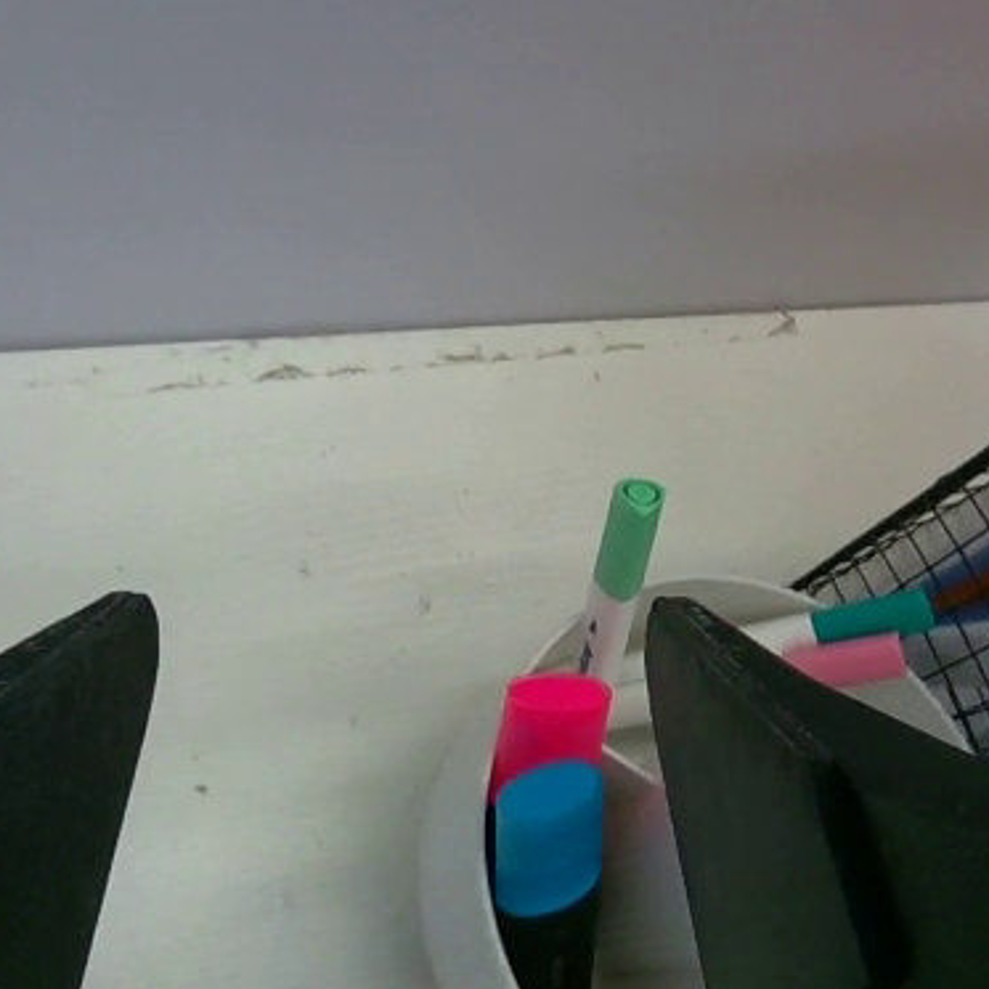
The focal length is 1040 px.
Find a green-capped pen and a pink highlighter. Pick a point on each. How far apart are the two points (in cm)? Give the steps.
Green-capped pen: at (632, 536), depth ≈ 24.5 cm
Pink highlighter: at (552, 722), depth ≈ 23.8 cm
Difference across the image ≈ 4.7 cm
Depth difference = 24.5 − 23.8 = 0.7 cm
Straight-line distance = √(difference across the image² + depth difference²) = √(4.7² + 0.7²) = 4.8 cm
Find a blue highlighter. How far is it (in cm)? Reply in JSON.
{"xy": [544, 841], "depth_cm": 23.3}
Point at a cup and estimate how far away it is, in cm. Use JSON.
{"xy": [473, 916], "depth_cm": 24.1}
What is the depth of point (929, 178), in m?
0.409
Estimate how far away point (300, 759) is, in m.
0.333
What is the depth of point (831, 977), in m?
0.082
